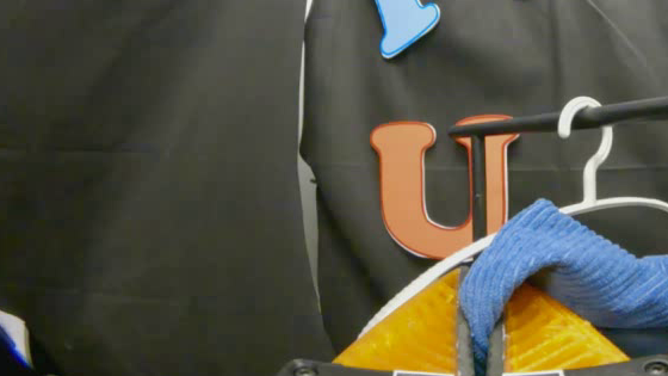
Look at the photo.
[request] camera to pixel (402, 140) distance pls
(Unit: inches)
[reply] 26.2 inches.
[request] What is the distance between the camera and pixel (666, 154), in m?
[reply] 0.369 meters.
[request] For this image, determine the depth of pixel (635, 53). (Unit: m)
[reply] 0.376 meters.
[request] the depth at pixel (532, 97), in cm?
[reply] 49.9 centimeters.
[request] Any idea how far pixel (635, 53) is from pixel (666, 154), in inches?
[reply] 7.0 inches.
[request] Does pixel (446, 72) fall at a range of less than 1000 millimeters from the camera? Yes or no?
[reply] Yes.
